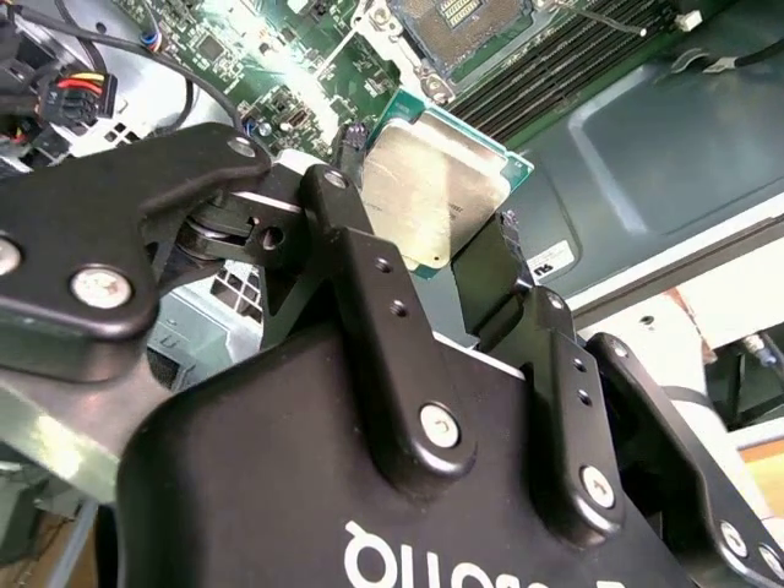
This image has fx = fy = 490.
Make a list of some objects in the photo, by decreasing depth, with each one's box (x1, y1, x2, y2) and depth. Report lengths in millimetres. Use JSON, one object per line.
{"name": "green motherboard", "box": [152, 0, 684, 159], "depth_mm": 282}
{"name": "black cable connector", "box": [37, 72, 118, 127], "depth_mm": 213}

